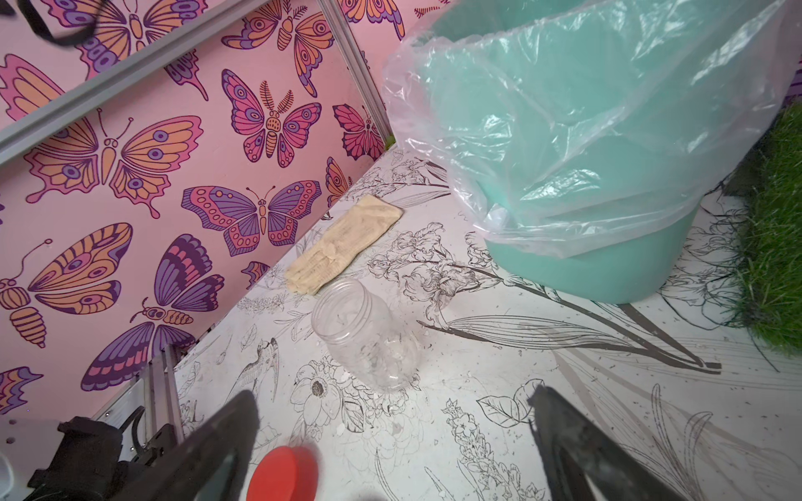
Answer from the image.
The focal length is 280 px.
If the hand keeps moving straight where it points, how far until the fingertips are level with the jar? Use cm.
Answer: 14.1
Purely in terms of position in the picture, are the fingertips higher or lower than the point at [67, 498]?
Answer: higher
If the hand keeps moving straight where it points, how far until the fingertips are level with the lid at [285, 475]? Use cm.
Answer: 9.8
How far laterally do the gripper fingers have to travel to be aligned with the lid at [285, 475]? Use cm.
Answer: left 11.4
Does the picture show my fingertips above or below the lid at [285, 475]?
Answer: above
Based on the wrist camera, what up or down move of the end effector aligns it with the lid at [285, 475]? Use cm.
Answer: down 24.1
